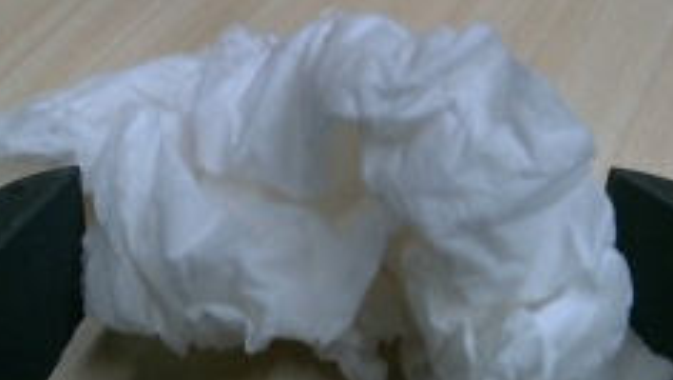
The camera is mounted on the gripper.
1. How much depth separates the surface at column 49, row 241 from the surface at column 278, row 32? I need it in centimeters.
6.3 cm
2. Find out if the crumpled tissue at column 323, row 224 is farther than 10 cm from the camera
no
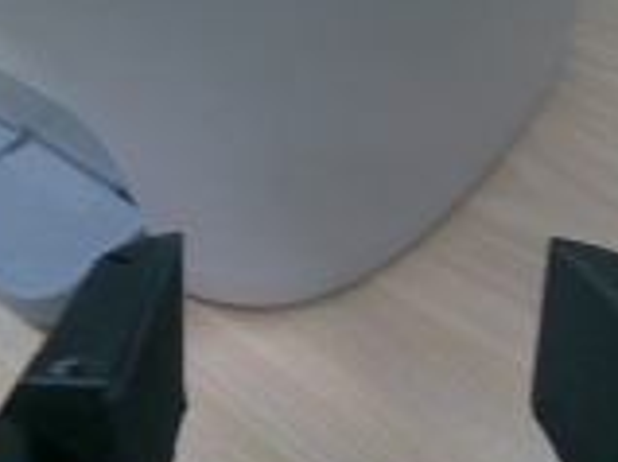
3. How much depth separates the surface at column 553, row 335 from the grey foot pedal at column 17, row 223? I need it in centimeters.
10.4 cm
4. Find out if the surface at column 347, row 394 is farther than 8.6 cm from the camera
yes
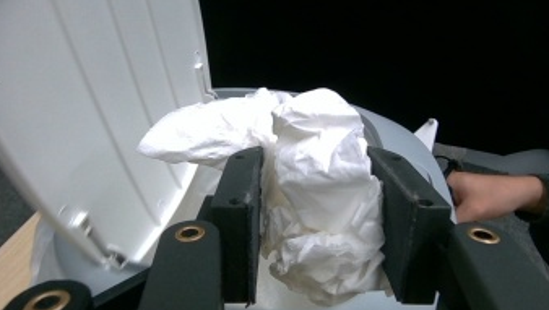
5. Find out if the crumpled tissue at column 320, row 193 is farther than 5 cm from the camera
yes
